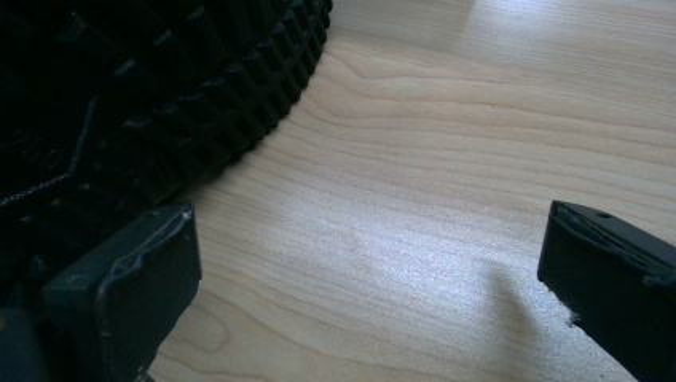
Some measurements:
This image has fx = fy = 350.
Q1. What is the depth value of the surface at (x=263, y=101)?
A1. 13.2 centimeters

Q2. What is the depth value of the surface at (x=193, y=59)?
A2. 10.3 centimeters

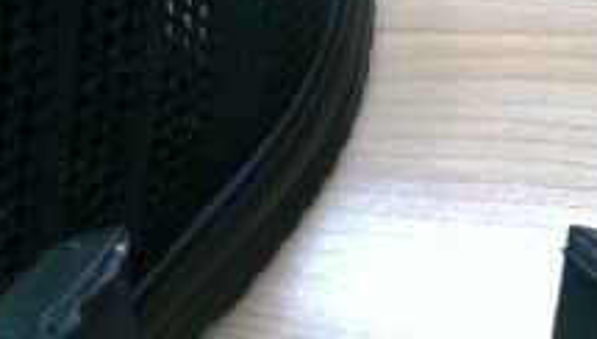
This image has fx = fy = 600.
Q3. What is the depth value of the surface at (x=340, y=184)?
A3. 15.1 centimeters

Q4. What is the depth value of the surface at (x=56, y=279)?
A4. 7.4 centimeters

